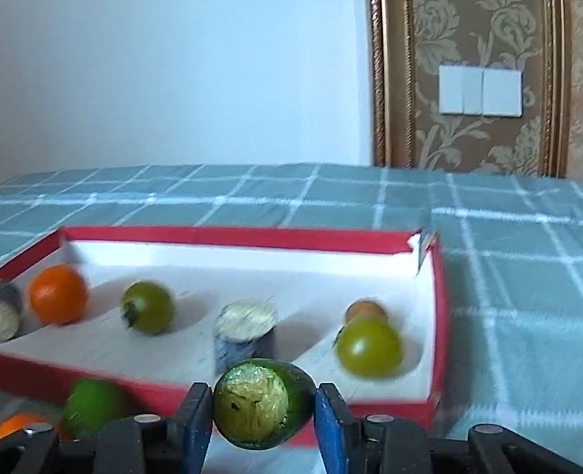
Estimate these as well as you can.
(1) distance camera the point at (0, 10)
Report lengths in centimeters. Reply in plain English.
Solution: The range from the camera to the point at (0, 10) is 82.8 centimeters.
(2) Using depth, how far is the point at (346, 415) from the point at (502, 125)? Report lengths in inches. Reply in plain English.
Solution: Going straight from the point at (346, 415) to the point at (502, 125) covers 35.9 inches.
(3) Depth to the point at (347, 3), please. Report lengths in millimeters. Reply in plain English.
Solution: The distance from the camera to the point at (347, 3) is 876 millimeters.
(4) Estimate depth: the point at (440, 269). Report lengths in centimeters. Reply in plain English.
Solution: The distance from the camera to the point at (440, 269) is 30.6 centimeters.
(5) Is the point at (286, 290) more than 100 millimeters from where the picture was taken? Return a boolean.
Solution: true
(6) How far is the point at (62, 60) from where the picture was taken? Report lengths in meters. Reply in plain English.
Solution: The point at (62, 60) sits 0.880 meters from the camera.
